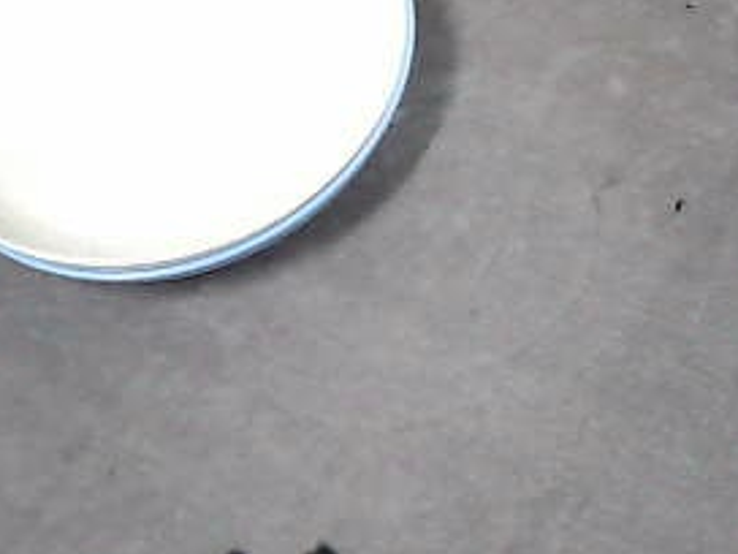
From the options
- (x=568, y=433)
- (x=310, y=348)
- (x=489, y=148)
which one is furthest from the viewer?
(x=489, y=148)

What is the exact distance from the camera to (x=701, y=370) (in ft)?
1.33

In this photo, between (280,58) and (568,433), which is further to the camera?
(280,58)

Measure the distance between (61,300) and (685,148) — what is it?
234 mm

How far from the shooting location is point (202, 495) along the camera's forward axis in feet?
1.34

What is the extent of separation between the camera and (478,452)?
402 millimetres

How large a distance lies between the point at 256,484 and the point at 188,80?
168mm

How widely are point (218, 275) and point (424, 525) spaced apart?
122mm

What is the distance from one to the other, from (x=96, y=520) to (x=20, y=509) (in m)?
0.03

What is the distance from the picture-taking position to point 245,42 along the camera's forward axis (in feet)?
1.59

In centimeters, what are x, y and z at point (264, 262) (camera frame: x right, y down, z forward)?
(-3.8, -0.6, 44.8)

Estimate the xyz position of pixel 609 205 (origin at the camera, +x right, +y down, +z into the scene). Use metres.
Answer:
(0.084, -0.025, 0.439)

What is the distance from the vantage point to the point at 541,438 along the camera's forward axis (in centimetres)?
40.1

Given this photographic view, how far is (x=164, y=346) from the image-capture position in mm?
437

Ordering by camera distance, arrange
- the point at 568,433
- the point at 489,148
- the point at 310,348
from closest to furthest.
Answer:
1. the point at 568,433
2. the point at 310,348
3. the point at 489,148

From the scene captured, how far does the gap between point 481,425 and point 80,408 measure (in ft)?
0.47

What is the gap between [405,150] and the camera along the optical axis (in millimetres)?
462

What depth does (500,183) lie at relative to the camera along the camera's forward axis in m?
0.45

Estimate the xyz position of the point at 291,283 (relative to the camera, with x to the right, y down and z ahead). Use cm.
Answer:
(-2.8, 0.2, 44.2)

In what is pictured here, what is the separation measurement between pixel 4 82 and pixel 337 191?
15.5 cm

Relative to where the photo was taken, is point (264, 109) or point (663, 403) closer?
point (663, 403)

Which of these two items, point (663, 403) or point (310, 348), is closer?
point (663, 403)

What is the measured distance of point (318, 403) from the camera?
1.369 feet
